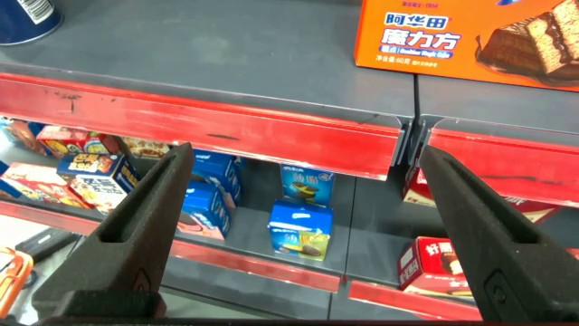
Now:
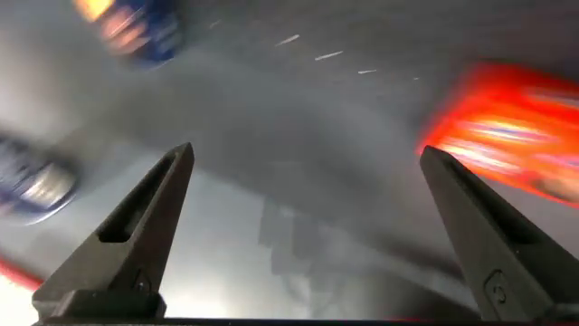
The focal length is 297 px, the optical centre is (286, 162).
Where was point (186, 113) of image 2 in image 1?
out of view
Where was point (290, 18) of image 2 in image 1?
out of view
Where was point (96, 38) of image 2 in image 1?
out of view
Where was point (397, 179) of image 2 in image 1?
out of view
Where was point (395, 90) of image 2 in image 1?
out of view
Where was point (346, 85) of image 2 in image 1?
out of view
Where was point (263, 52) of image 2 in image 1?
out of view
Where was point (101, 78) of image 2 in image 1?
out of view
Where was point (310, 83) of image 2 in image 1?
out of view
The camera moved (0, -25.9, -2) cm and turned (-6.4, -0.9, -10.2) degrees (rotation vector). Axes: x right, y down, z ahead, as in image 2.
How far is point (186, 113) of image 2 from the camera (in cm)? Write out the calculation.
In image 1: out of view, so can't triangulate
Estimated depth ~ 35.0 cm
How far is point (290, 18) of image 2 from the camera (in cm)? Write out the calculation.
In image 1: out of view, so can't triangulate
Estimated depth ~ 31.9 cm
